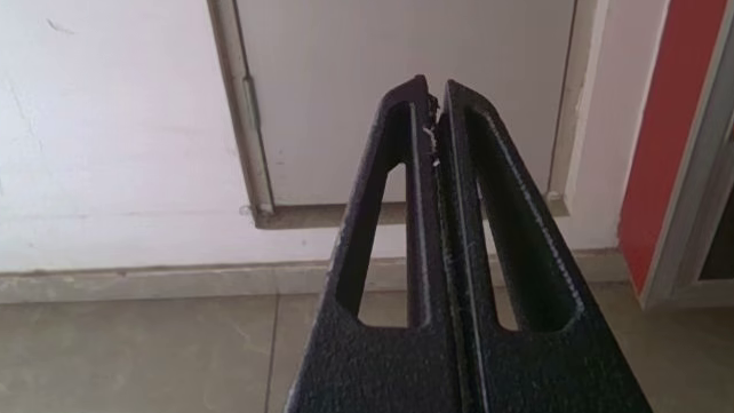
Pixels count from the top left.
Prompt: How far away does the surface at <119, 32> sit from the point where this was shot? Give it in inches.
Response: About 42.9 inches.

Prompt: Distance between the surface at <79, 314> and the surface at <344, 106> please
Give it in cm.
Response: About 70.9 centimetres.

